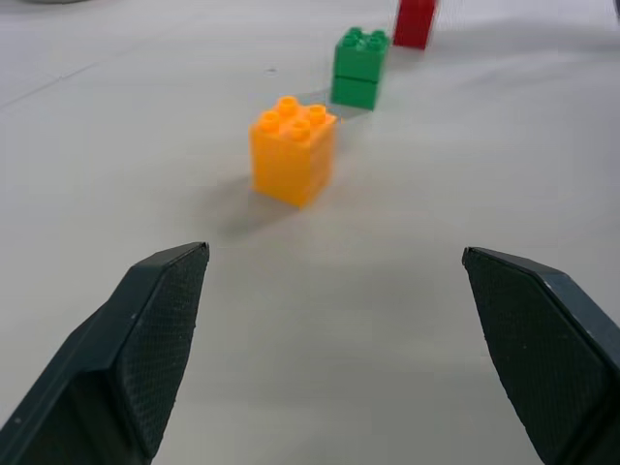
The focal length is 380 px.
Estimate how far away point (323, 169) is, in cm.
19.7
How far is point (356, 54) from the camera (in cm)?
25.0
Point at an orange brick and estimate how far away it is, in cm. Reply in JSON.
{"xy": [294, 135], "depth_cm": 17.5}
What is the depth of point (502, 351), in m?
0.08
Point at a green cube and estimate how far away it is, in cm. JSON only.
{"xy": [360, 52], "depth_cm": 24.9}
